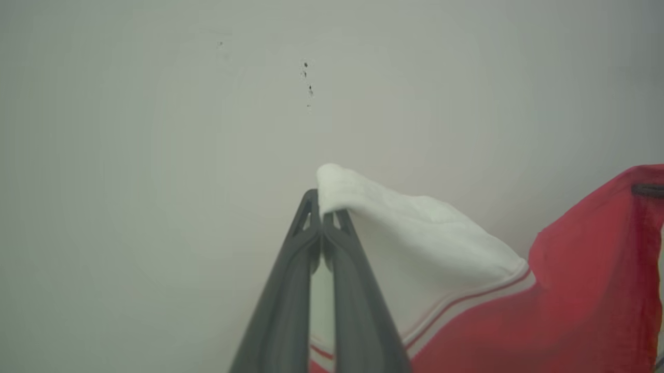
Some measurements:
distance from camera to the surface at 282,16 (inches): 13.5
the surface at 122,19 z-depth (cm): 29.8
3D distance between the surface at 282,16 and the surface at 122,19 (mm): 199
